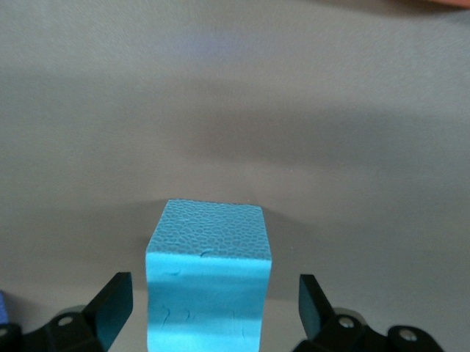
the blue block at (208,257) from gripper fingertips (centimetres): 4.1
